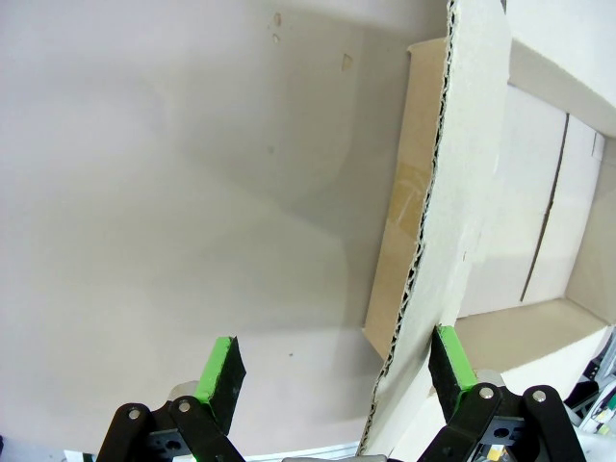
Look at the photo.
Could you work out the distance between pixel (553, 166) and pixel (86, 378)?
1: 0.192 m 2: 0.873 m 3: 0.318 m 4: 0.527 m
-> 4: 0.527 m
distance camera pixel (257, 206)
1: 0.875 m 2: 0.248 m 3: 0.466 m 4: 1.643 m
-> 2: 0.248 m
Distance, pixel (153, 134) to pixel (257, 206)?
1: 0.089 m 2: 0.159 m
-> 1: 0.089 m
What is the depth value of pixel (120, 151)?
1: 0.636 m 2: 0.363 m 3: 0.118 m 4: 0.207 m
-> 4: 0.207 m
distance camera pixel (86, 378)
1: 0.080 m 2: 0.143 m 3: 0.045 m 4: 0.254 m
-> 4: 0.254 m
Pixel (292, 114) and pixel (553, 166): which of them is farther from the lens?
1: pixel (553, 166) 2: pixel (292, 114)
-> 1: pixel (553, 166)
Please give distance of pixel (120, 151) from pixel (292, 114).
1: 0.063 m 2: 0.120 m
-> 2: 0.120 m
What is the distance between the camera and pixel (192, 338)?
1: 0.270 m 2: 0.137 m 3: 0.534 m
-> 1: 0.270 m
